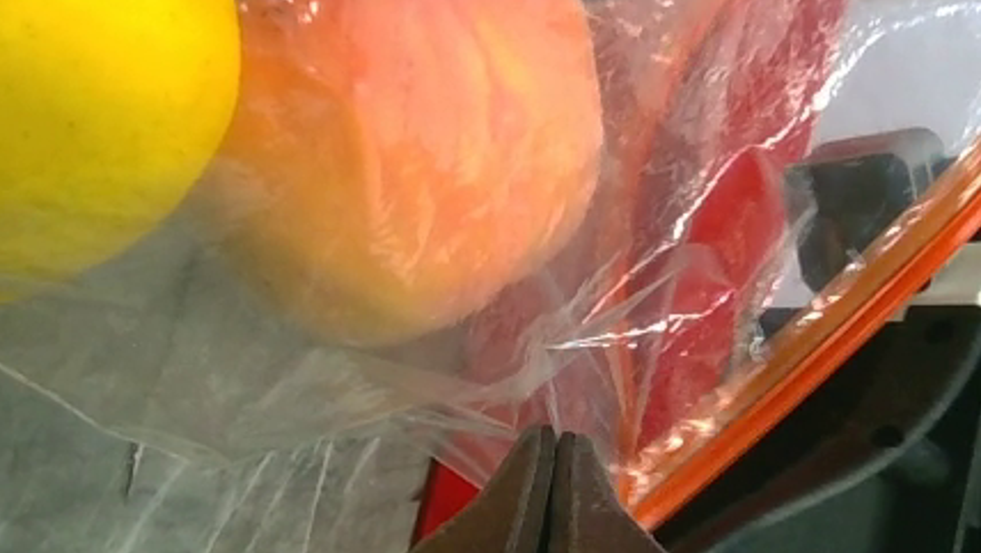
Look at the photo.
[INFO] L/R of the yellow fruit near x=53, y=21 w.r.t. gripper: left
